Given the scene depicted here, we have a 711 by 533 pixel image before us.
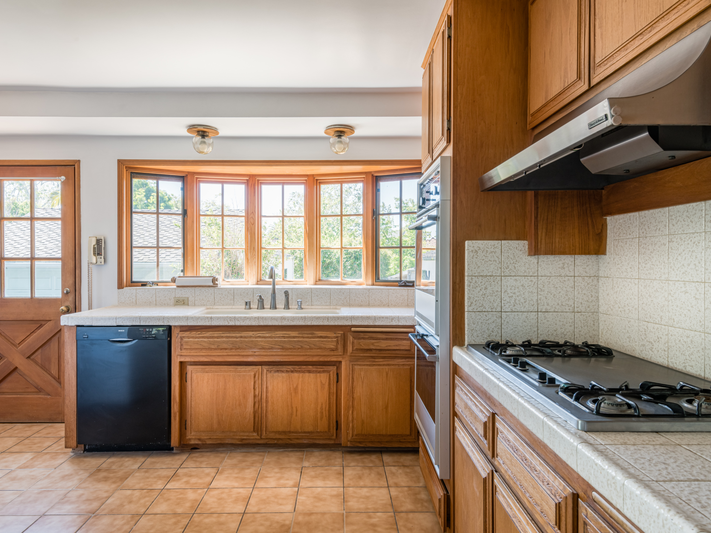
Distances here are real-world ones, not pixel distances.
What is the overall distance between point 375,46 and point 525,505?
7.28ft

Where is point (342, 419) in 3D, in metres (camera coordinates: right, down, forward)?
(-0.09, 1.03, 2.83)

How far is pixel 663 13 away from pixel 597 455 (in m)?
1.10

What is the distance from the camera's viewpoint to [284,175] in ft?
11.9

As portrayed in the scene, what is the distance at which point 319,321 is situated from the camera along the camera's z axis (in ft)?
9.15

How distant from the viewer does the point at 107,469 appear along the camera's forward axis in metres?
2.58

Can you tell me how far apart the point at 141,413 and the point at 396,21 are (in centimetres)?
281

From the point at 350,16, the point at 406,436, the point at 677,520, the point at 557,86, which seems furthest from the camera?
the point at 406,436

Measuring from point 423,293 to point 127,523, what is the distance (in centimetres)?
185

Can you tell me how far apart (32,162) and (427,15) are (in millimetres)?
3198

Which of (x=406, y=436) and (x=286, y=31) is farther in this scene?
(x=406, y=436)

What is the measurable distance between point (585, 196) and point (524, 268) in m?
0.39

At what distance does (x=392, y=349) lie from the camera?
110 inches

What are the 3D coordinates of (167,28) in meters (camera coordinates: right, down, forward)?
(-0.95, -1.20, 2.11)

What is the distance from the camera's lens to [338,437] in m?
2.86

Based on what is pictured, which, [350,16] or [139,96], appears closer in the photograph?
[350,16]

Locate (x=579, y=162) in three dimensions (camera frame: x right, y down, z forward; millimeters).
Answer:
(782, -363, 1498)

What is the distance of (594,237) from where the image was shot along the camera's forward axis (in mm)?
1841

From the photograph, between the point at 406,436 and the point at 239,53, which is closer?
the point at 239,53

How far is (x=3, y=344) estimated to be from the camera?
130 inches

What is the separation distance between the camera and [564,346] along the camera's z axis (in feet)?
5.55

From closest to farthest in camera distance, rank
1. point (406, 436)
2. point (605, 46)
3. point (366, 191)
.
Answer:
1. point (605, 46)
2. point (406, 436)
3. point (366, 191)

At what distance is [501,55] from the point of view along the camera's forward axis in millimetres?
1842
